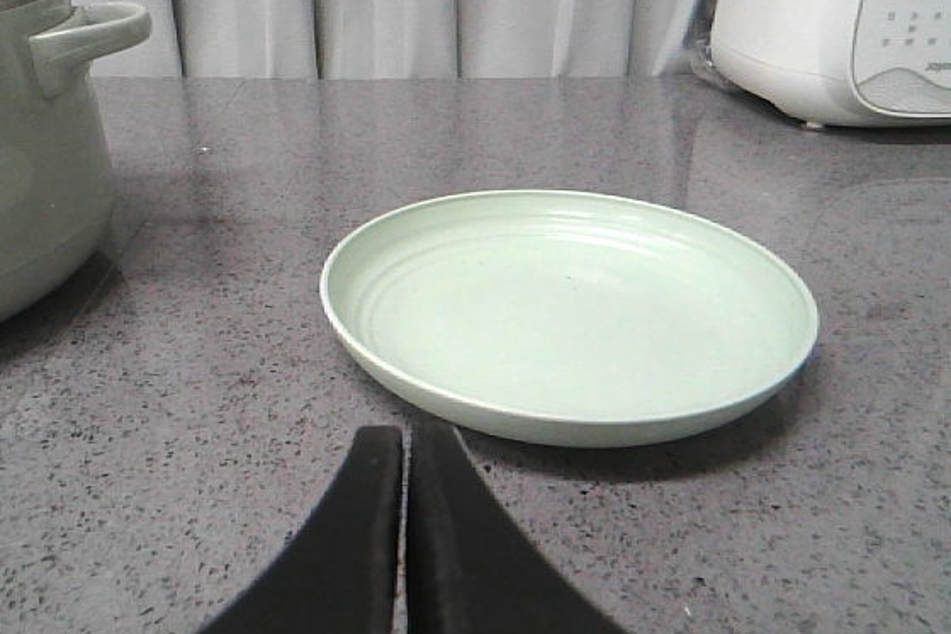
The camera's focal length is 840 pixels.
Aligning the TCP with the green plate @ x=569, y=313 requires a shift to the right.
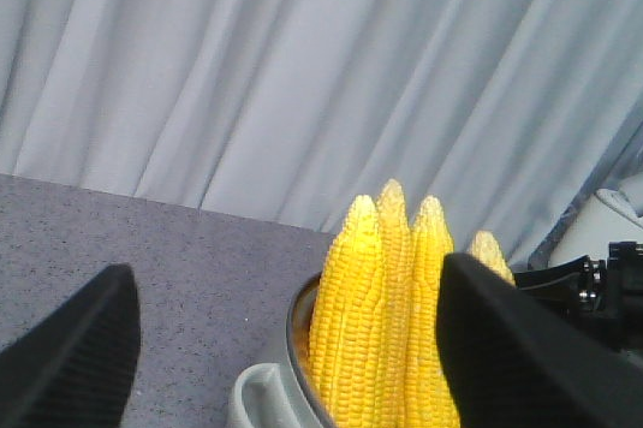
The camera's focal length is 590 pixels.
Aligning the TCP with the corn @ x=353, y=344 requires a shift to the right.
